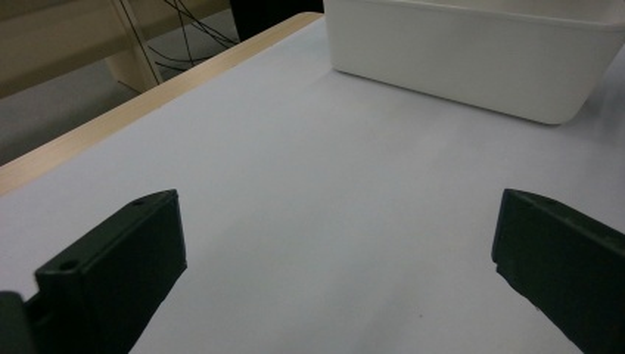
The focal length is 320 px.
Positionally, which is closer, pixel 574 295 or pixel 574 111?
pixel 574 295

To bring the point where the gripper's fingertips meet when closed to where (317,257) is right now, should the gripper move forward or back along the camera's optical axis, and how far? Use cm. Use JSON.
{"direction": "forward", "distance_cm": 11.2}

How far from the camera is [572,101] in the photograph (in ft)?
0.896

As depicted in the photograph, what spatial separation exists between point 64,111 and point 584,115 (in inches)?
86.98

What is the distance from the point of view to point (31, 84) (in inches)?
51.06

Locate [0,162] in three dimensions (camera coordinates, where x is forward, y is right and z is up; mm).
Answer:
(1426, -1399, 65)

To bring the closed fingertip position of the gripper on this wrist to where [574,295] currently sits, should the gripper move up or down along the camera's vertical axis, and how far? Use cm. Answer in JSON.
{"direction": "down", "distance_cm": 1.7}

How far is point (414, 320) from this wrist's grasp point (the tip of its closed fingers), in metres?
0.121

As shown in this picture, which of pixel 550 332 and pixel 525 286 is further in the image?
pixel 550 332

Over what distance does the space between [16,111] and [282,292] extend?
232.2 centimetres

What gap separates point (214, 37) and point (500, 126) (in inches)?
73.13

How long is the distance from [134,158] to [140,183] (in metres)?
0.042

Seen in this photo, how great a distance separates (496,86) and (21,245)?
428 millimetres

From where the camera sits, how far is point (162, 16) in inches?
59.80

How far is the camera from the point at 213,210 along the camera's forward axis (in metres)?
0.263

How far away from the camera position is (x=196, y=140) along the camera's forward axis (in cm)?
33.4

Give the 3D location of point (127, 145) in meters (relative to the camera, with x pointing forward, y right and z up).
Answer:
(0.336, -0.196, 0.034)

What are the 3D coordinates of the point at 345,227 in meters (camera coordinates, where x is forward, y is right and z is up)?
(0.242, 0.025, -0.038)

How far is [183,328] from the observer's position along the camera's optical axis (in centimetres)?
19.5

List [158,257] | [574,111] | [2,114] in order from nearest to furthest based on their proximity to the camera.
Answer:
[158,257], [574,111], [2,114]

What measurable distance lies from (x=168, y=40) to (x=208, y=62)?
1.712m

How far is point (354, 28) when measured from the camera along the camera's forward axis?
1.156 feet

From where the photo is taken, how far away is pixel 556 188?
253 mm

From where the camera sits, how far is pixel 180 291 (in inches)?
8.35

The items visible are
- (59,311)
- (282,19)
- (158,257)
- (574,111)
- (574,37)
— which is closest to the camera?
(59,311)

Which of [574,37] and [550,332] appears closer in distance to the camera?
[550,332]

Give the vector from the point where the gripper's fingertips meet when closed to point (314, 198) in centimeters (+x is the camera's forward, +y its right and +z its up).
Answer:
(15.2, -0.8, -1.0)
